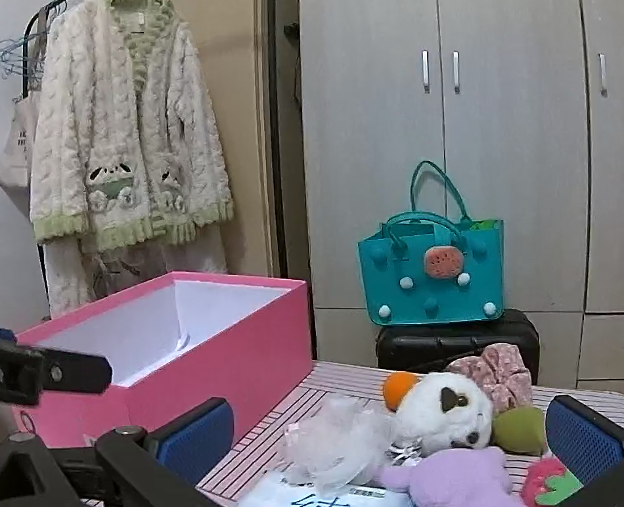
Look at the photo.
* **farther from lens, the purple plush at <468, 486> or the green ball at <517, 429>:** the green ball
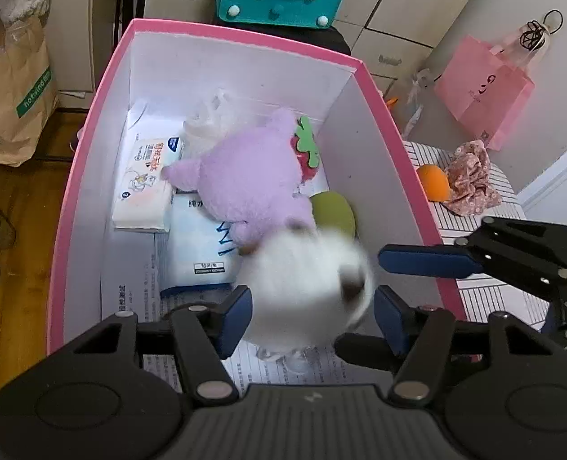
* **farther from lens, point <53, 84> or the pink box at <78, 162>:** point <53, 84>
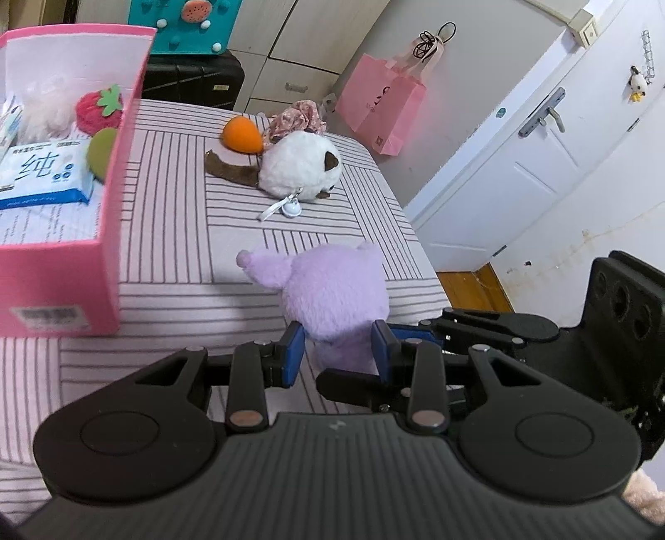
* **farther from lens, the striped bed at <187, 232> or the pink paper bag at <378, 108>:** the pink paper bag
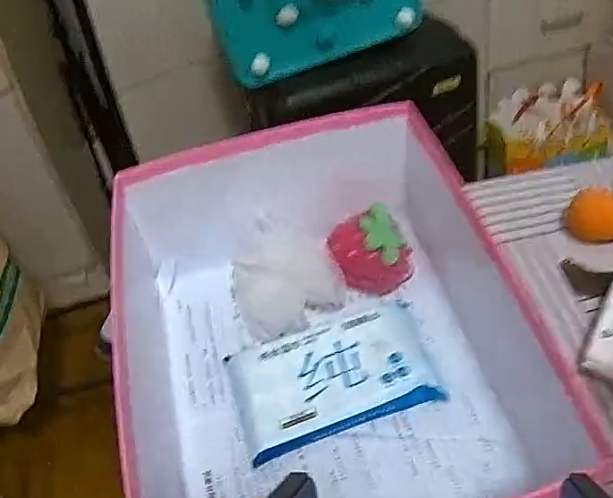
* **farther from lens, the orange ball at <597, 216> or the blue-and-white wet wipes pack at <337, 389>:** the orange ball
